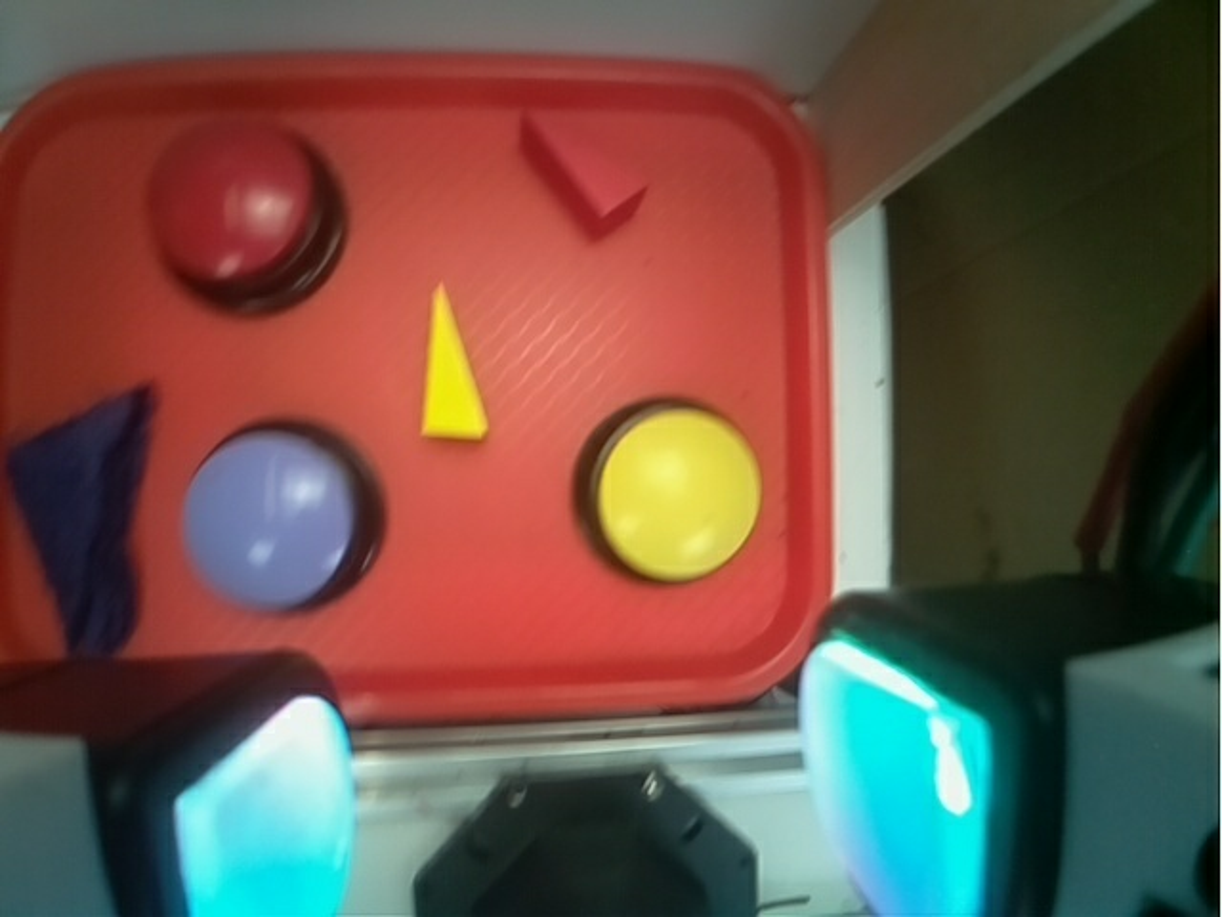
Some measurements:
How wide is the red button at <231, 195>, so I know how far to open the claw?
69 mm

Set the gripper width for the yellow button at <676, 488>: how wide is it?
72 mm

